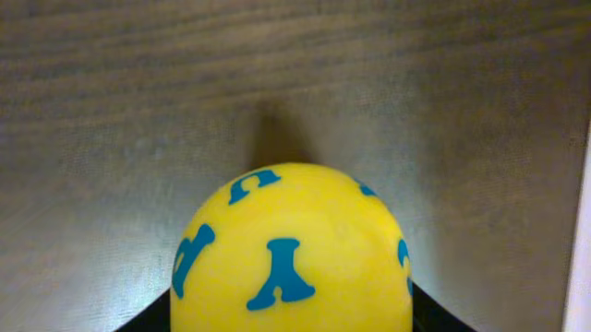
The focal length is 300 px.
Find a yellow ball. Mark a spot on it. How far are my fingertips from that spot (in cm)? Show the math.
Where the fingertips would meet: at (293, 272), depth ~ 9.5 cm
Yellow ball: at (292, 263), depth ~ 5.4 cm
Ahead = object depth - fingertip depth = 5.4 - 9.5 = -4.1 cm
Right of the fingertips ~ 0.0 cm
Down from the fingertips ~ -1.6 cm
Straight-line distance = sqrt(ahead**2 + right**2 + down**2) = sqrt((-4.1)**2 + 0.0**2 + (-1.6)**2) = 4.4 cm
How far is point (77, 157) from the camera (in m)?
0.108
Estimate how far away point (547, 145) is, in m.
0.113
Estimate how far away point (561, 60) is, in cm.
10.4
